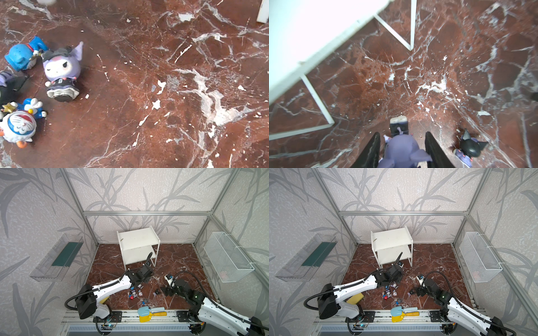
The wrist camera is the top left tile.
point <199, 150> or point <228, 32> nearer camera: point <199, 150>
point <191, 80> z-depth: 10 inches
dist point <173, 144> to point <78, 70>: 5 inches
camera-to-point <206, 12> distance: 11 inches
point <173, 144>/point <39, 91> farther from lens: point <39, 91>
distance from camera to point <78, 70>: 11 inches
